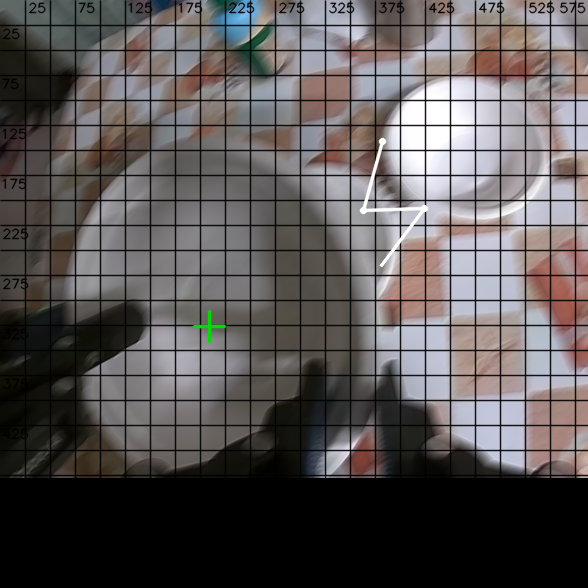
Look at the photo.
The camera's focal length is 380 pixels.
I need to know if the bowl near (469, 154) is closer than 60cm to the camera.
yes

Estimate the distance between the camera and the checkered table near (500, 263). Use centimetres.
Close to 26.6cm.

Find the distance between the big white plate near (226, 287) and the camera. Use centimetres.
Close to 15.9cm.

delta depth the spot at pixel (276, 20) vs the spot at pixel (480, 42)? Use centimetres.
10.6cm more distance.

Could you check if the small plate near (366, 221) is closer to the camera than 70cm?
yes

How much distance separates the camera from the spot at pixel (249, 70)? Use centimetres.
Maybe 41.6cm.

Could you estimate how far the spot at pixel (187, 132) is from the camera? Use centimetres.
I'd estimate 42.2cm.

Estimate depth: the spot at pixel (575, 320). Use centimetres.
Looks like 22.7cm.

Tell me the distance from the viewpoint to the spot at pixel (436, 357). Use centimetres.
It's roughly 26.6cm from the lens.

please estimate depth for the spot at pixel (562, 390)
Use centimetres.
It's 21.7cm away.

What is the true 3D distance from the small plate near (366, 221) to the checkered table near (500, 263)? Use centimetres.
Just about 11.4cm.

